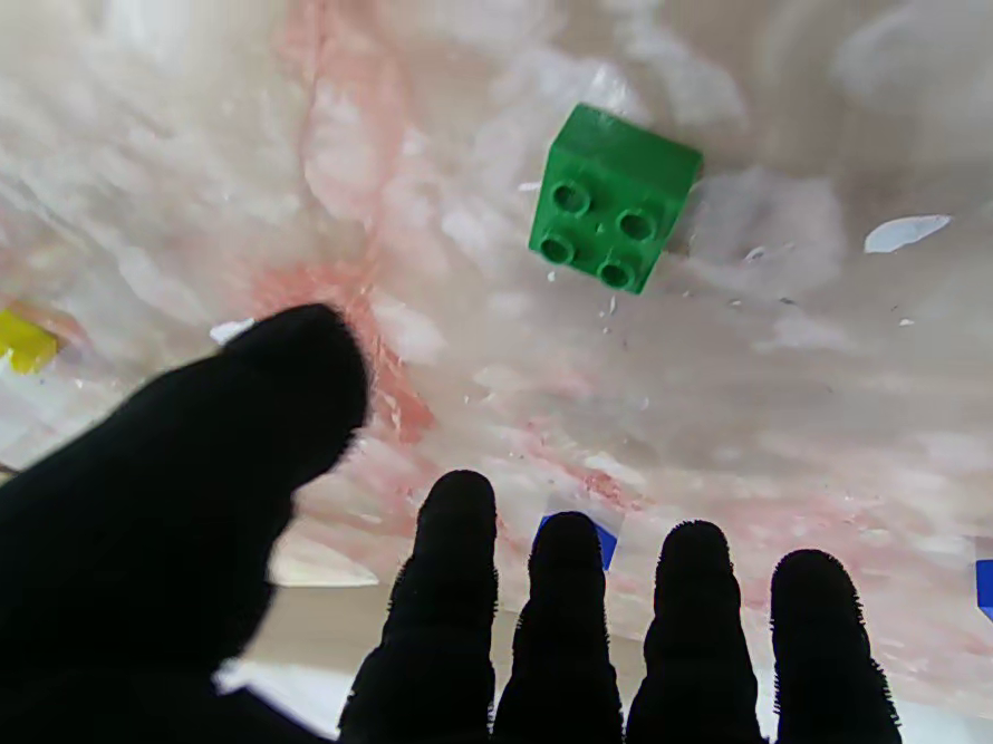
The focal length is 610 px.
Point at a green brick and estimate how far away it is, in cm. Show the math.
Pixel: (618, 180)
Edges: (579, 270), (638, 127)
Apparent size = √((638 − 579)² + (270 − 127)²) = 155 px
True size ≈ 3.6 cm
Distance from the camera = focal length × true size ÷ apparent size = 610 × 3.6 ÷ 155 = 14.2 cm
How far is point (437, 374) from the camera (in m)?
0.254
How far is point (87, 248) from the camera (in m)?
0.265
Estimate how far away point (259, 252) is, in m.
0.227
